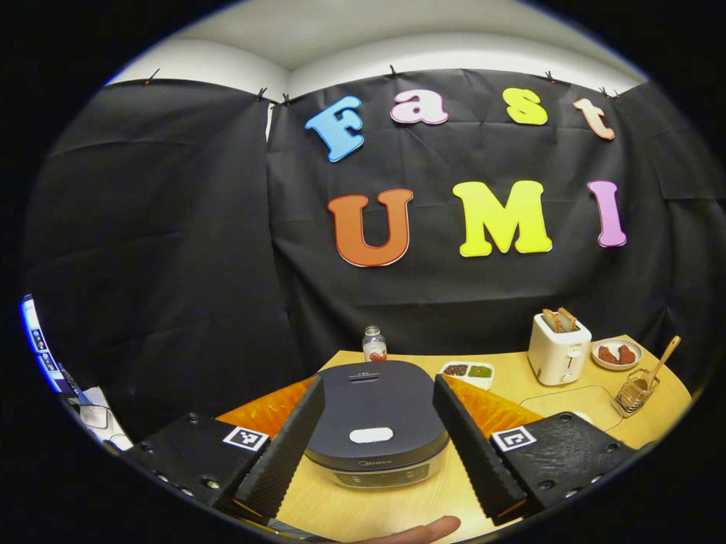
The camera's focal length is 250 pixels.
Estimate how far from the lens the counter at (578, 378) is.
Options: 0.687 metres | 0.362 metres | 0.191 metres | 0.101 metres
0.362 metres
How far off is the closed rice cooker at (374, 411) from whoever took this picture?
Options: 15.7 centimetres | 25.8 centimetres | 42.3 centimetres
25.8 centimetres
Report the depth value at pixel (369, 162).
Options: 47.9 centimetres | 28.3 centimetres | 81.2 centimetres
81.2 centimetres
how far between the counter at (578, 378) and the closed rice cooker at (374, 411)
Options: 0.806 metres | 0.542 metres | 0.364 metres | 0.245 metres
0.542 metres
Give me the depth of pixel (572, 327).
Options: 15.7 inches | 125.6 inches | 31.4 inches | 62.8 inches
15.7 inches
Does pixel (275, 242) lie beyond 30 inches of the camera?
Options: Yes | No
Yes
